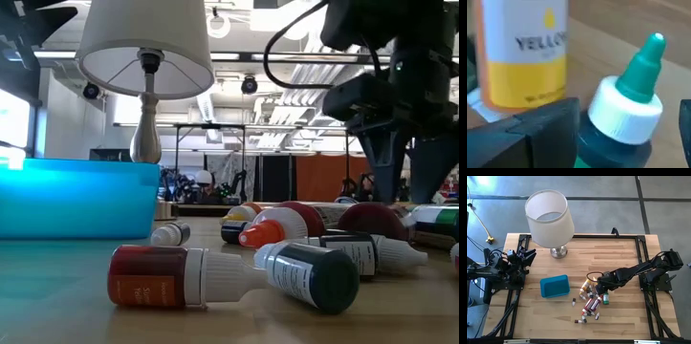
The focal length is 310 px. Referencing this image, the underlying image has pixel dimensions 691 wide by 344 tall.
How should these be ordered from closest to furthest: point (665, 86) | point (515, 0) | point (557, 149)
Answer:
point (557, 149), point (515, 0), point (665, 86)

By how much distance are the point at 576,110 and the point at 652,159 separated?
0.228 feet

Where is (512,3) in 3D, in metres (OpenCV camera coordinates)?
(-0.023, -0.028, 0.107)

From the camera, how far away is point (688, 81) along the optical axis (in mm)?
131

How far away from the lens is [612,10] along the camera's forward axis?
127 millimetres

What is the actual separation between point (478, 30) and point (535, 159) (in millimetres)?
66

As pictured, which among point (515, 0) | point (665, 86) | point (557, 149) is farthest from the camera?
point (665, 86)

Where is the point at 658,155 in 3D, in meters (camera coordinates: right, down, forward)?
(0.038, 0.034, 0.150)

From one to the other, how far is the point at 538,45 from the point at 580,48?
1.12 inches

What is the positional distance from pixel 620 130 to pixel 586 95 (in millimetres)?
35

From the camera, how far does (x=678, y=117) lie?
13.9 cm

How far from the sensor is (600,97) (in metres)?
0.118

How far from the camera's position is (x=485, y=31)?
112 millimetres

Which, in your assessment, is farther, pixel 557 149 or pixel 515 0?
pixel 515 0

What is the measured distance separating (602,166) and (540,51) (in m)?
0.049

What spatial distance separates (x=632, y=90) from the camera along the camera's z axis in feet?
0.371

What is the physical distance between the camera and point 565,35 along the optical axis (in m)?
0.124

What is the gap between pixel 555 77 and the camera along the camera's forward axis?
123 millimetres

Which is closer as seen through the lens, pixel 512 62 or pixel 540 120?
pixel 540 120

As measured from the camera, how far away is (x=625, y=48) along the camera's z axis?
132mm

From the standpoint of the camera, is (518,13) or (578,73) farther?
(578,73)

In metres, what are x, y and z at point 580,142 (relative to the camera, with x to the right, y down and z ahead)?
(0.001, 0.022, 0.122)

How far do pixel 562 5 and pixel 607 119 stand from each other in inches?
1.80
